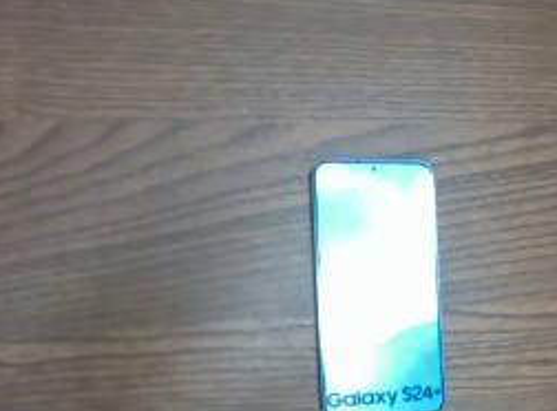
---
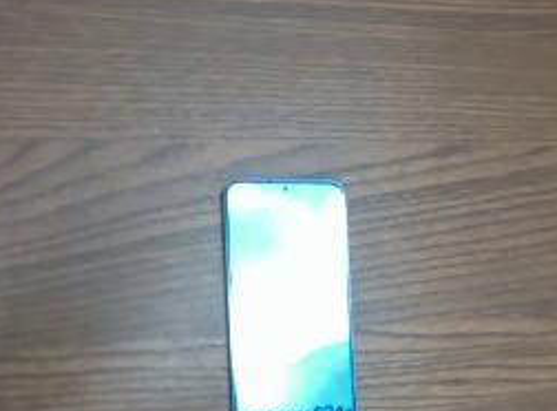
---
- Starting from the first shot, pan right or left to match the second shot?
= right
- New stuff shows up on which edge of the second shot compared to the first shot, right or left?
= right
